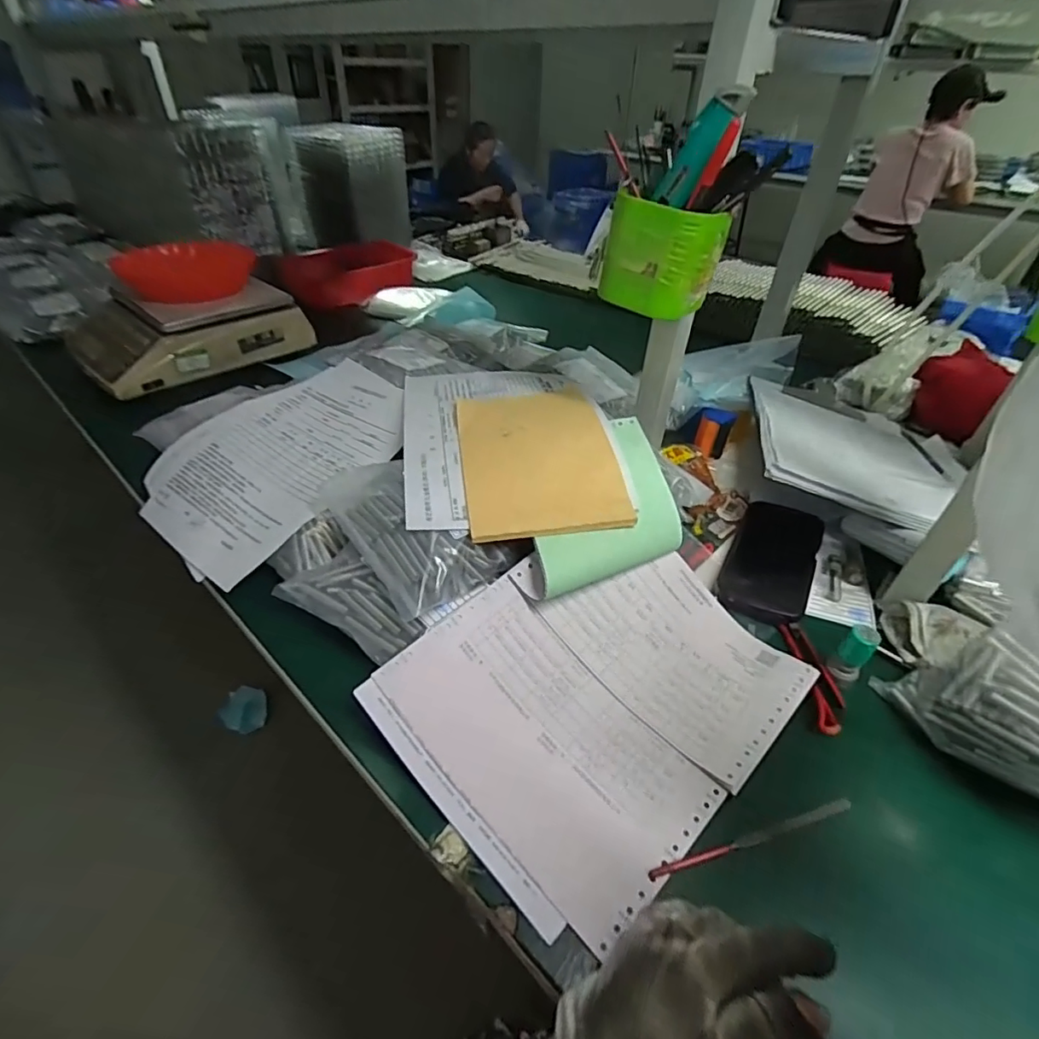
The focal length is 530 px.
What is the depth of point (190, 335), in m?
0.83
